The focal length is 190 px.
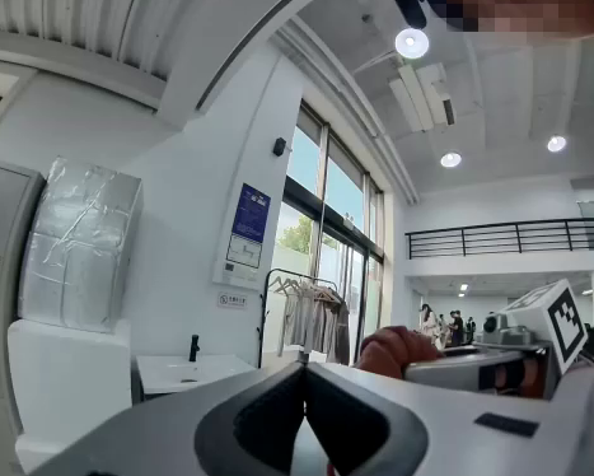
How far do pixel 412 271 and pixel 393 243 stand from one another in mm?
1012

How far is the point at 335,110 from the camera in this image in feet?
10.359

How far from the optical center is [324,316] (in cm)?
183.8

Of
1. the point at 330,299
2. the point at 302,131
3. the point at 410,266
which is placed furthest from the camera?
the point at 410,266

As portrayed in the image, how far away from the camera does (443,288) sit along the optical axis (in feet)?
14.528

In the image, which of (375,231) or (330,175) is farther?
(375,231)

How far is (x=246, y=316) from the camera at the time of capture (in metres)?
1.444

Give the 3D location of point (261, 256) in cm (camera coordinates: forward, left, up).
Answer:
(161.2, 30.6, -15.5)

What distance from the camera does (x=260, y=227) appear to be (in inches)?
65.09

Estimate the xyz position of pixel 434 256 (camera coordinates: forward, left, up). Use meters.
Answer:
(4.210, -3.468, -0.365)

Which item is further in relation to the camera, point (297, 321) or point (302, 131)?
point (302, 131)

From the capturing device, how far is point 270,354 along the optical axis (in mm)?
1693

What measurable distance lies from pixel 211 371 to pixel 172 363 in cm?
25.2

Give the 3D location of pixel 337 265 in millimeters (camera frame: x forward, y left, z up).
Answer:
(2964, -649, -427)

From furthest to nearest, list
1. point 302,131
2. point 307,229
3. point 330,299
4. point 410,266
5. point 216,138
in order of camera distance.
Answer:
point 410,266
point 302,131
point 307,229
point 330,299
point 216,138

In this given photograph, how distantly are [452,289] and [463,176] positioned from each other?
3054 millimetres

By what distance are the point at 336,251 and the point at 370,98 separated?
3040 mm

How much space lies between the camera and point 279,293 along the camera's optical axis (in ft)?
6.209

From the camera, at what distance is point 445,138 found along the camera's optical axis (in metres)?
3.456

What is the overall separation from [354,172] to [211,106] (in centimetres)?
327.1

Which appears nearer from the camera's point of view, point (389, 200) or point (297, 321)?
point (297, 321)

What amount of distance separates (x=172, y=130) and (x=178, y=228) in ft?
2.538

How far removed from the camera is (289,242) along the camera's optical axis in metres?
2.384
